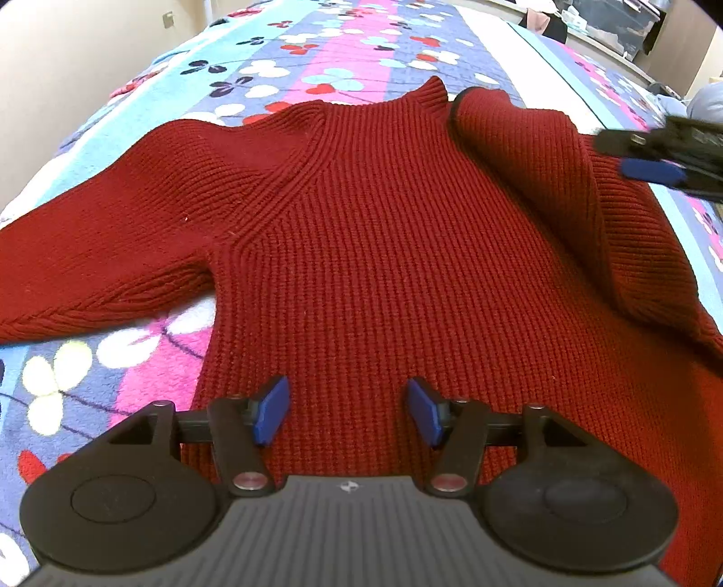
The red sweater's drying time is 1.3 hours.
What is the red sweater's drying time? 1.3 hours
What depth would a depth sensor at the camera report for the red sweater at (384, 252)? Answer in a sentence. The scene depth at the red sweater at (384, 252) is 19.4cm.
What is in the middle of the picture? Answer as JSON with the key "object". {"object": "red sweater"}
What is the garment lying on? The garment is lying on a flower-patterned cloth.
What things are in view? A dark red ribbed sweater, a colorful floral bedspread, black grippers with blue pads, a pale wall and a clear plastic bin are in view.
